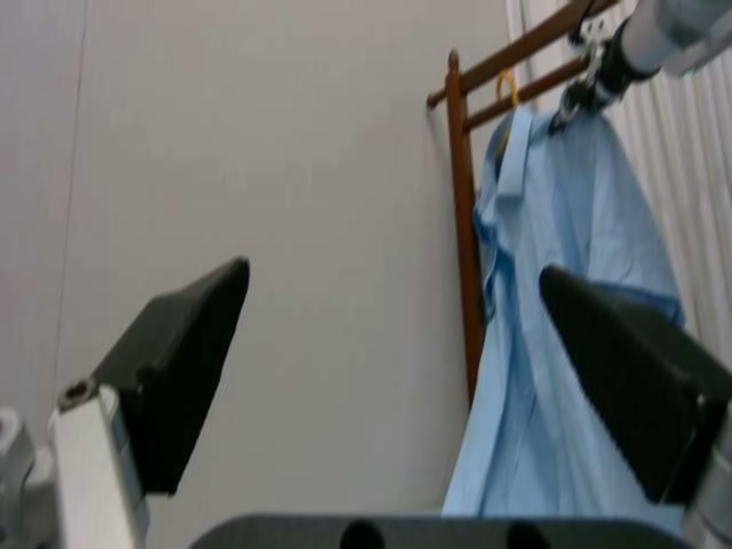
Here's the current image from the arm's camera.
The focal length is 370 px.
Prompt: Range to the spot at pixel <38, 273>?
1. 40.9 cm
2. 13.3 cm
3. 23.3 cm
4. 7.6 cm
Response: 1

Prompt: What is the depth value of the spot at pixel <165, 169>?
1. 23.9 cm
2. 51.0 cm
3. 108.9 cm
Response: 2

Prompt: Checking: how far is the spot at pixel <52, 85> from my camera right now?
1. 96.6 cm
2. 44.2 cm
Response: 2

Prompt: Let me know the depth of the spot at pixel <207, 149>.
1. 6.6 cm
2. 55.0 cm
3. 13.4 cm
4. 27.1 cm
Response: 2

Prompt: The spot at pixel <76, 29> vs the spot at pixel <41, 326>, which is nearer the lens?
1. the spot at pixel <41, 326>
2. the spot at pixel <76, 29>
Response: 1

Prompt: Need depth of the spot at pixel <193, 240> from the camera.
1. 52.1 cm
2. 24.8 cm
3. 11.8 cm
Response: 1

